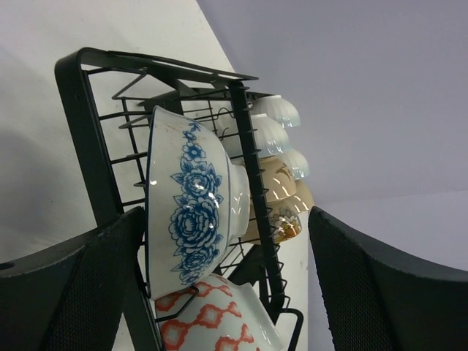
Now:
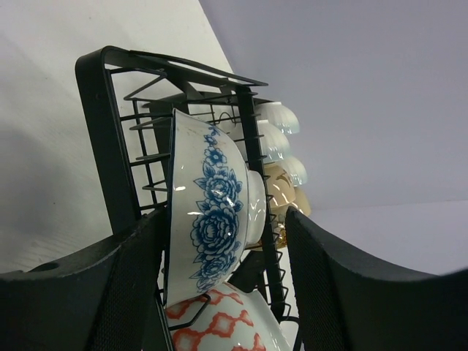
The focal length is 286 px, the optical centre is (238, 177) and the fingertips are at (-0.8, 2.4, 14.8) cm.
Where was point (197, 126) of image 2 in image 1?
[177, 122]
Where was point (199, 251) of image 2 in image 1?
[178, 244]
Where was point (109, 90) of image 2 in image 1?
[86, 90]
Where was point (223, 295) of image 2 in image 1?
[212, 288]
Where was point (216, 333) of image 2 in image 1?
[204, 324]
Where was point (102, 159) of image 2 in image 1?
[84, 157]
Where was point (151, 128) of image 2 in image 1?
[144, 126]
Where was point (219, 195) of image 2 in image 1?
[196, 189]
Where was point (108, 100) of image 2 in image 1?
[86, 100]
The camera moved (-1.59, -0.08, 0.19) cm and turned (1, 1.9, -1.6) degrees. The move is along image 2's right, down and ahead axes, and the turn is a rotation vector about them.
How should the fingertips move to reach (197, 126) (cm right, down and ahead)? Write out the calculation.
Same point in image 1: (177, 122)
Lens distortion: small
Without the rotation = (177, 122) rotated by (-1, -1.9, 1.6) degrees = (169, 125)
Parallax in x = 169 - 197 = -28 px
Pixels from centre = 169 - 238 = -69 px
Depth = (focal length * move right - pixels from centre * move ahead) / parallax = (286 * (-1.59) - (-69) * 0.19) / (-28) = (-454.74 - (-13.11)) / (-28) = -441.63 / (-28) = 15.8 cm
Right of the camera = (x - centre x) * depth / focal length = (197 - 238) * 15.8 / 286 = -2.3 cm
Down from the camera = (y - centre y) * depth / focal length = (126 - 177) * 15.8 / 286 = -2.8 cm
From the fingertips = (right, down, depth) - fingertips = (-2.3, -2.8, 15.8) - (-0.8, 2.4, 14.8) = (-1.5, -5.2, 1.0) cm
Would closing now pinch that exact spot? no
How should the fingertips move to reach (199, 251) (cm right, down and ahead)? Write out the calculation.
Same point in image 1: (178, 244)
Lens distortion: small
Without the rotation = (178, 244) rotated by (-1, -1.9, 1.6) degrees = (166, 248)
Parallax in x = 166 - 199 = -33 px
Pixels from centre = 166 - 238 = -72 px
Depth = (focal length * move right - pixels from centre * move ahead) / parallax = (286 * (-1.59) - (-72) * 0.19) / (-33) = (-454.74 - (-13.68)) / (-33) = -441.06 / (-33) = 13.4 cm
Right of the camera = (x - centre x) * depth / focal length = (199 - 238) * 13.4 / 286 = -1.8 cm
Down from the camera = (y - centre y) * depth / focal length = (251 - 177) * 13.4 / 286 = 3.5 cm
From the fingertips = (right, down, depth) - fingertips = (-1.8, 3.5, 13.4) - (-0.8, 2.4, 14.8) = (-1.0, 1.1, -1.4) cm
Would closing now pinch that exact spot? yes
